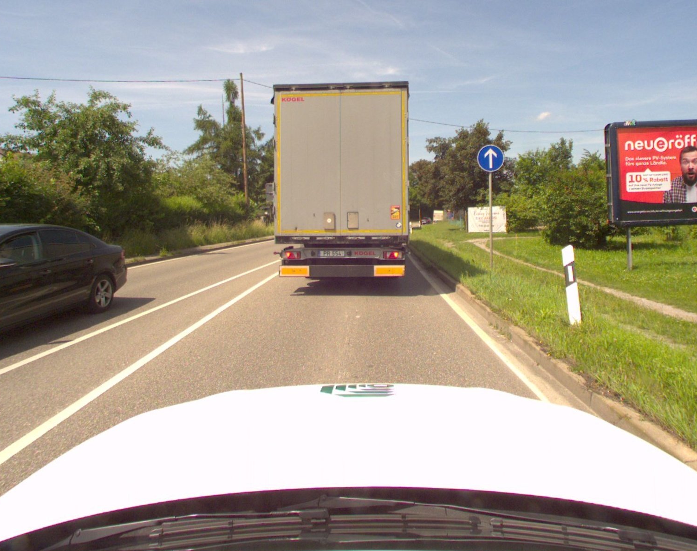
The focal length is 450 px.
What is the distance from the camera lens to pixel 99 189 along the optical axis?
1588 centimetres

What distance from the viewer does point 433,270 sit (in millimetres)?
12141

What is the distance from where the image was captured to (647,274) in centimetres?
1158

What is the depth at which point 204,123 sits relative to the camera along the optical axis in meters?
39.6

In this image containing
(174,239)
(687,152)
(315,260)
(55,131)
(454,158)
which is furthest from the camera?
(454,158)

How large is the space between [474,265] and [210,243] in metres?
15.7

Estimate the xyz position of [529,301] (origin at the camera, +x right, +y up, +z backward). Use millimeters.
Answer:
(2630, -354, -6667)

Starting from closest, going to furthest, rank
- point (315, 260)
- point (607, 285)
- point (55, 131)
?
point (315, 260), point (607, 285), point (55, 131)

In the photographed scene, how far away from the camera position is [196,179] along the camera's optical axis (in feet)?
83.2

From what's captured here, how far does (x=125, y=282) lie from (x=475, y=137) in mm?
31356

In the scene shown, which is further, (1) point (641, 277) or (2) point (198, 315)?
(1) point (641, 277)

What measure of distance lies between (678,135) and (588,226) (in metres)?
6.04

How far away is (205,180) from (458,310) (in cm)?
2180

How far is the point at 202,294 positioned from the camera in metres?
8.88

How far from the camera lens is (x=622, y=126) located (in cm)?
1180

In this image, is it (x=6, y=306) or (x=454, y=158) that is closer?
(x=6, y=306)

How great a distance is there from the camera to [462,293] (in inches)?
329

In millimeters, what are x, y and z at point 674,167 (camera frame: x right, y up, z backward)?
(8929, 2925, -11997)

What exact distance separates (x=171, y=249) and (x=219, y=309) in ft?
42.5

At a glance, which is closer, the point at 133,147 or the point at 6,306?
the point at 6,306

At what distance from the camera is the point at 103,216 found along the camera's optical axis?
1607 cm

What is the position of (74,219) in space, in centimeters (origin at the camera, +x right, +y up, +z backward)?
(-863, 178, -1411)

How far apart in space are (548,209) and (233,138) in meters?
29.0
